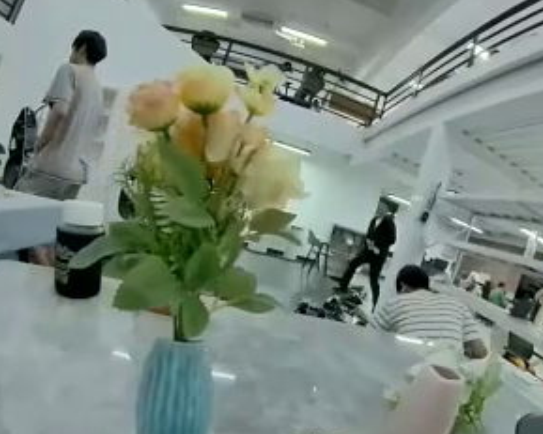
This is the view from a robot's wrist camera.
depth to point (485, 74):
7 feet
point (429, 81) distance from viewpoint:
12 feet
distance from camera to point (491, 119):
8 feet
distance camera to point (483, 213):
8 feet
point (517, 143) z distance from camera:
9 feet
